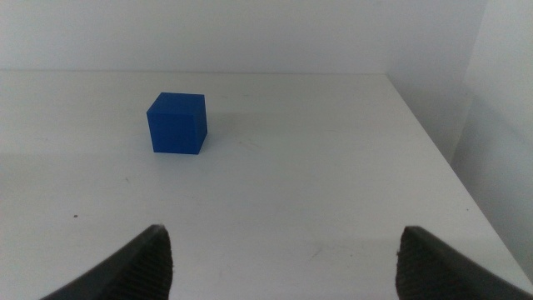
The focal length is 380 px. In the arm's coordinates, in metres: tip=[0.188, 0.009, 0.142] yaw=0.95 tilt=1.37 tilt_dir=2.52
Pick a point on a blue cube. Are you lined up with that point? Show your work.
Blue cube: at (176, 112)
Where the gripper would land if it went straight down: below the picture
Error right in the picture ≈ -0.102 m
Error up in the picture ≈ 0.278 m
Picture right, in the arm's axes = (cos(yaw), sin(yaw)) = (cos(0.95), sin(0.95)) = (0.582, 0.813)
Picture up, in the arm's axes = (-sin(yaw), cos(yaw)) = (-0.813, 0.582)
Move = error right · picture right + error up · picture up = -0.102 · (0.582, 0.813) + 0.278 · (-0.813, 0.582) = (-0.285, 0.079) m
Goal = tip + move = (0.188, 0.009) + (-0.285, 0.079) = (-0.097, 0.088) m
Distance to move = √((-0.285)² + 0.079²) = 0.296 m
Lined up (within 0.02 m)? 0.296 ≥ 0.02, so no
